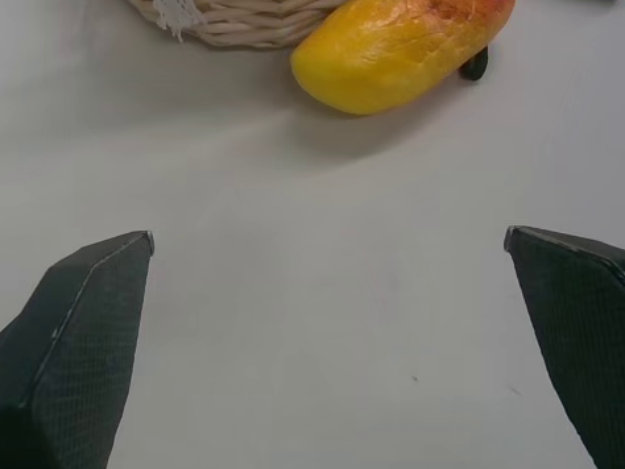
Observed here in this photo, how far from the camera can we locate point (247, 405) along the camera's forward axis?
180 mm

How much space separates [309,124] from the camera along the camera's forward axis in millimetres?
245

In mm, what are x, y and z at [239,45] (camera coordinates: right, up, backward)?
(-38, 99, -264)

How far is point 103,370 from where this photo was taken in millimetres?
72

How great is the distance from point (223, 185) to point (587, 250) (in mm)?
169

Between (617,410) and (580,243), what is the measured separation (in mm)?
28

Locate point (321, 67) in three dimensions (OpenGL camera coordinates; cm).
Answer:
(0.4, 7.1, -22.0)

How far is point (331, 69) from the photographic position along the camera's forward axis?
0.715 ft

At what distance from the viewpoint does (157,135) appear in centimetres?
24.2

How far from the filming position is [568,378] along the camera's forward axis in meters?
0.086

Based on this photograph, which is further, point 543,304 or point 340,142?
point 340,142

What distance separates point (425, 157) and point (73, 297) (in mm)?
194

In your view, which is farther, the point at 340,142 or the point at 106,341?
the point at 340,142

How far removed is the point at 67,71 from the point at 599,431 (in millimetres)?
271

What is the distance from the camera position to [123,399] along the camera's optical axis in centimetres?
8.1

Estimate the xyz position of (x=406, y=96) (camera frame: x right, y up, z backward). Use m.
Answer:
(0.041, 0.061, -0.229)

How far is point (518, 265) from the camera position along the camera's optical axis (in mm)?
103

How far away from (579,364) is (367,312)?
0.121 m

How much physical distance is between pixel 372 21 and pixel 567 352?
17.1cm

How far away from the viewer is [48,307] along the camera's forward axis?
2.57 inches

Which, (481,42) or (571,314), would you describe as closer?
(571,314)
